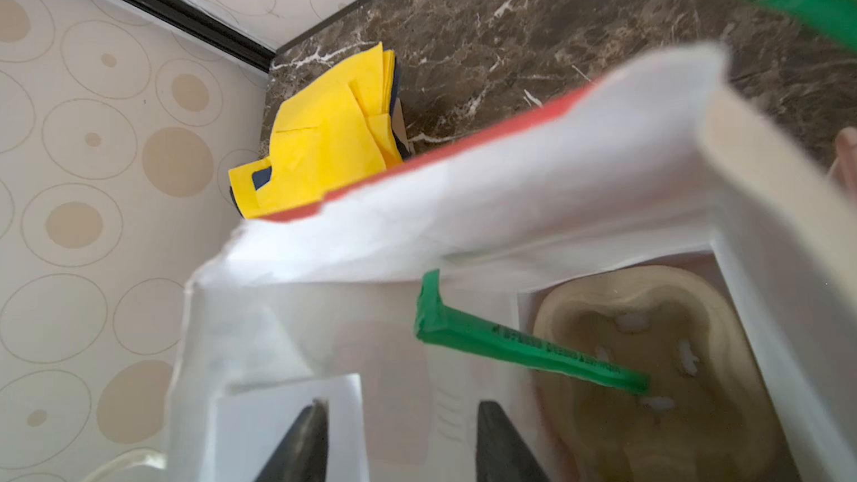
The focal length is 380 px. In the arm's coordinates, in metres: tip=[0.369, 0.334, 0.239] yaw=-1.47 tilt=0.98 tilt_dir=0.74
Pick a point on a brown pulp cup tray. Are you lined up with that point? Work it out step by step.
Brown pulp cup tray: pixel (661, 371)
Going straight down, the gripper lands at: (612, 364)
Offset right in the image ≈ 0.025 m
Offset up in the image ≈ -0.003 m
Image right, in the arm's axes = (cos(yaw), sin(yaw)) = (cos(-1.47), sin(-1.47)) = (0.101, -0.995)
Image up, in the arm's axes = (-sin(yaw), cos(yaw)) = (0.995, 0.101)
Move = offset right · image right + offset up · image up = 0.025 · (0.101, -0.995) + (-0.003) · (0.995, 0.101) = (0.000, -0.025) m
Goal = tip + move = (0.369, 0.334) + (0.000, -0.025) = (0.369, 0.309) m
Distance to move = √(0.000² + (-0.025)²) = 0.025 m
Lined up (within 0.02 m)? 0.025 ≥ 0.02, so no
